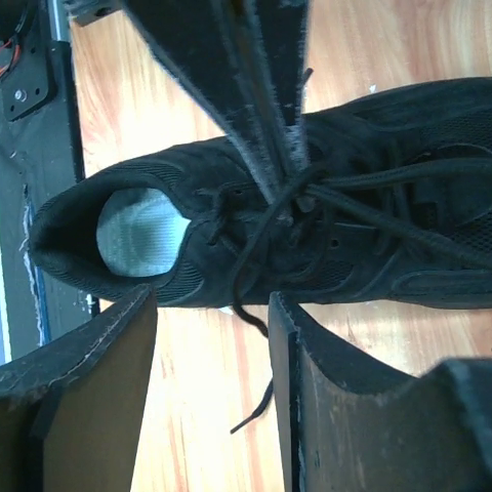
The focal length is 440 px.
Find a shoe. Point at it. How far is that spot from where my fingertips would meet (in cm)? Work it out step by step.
Where the fingertips would meet: pixel (210, 297), depth ≈ 14.9 cm
Shoe: pixel (484, 181), depth ≈ 14.7 cm
Ahead = object depth - fingertip depth = 14.7 - 14.9 = -0.2 cm
Right of the fingertips ≈ 9.2 cm
Down from the fingertips ≈ -3.9 cm
Total distance = √(ahead² + right² + down²) = √((-0.2)² + 9.2² + (-3.9)²) = 10.0 cm
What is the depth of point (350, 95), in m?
0.25
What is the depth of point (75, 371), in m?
0.08
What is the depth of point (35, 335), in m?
0.39
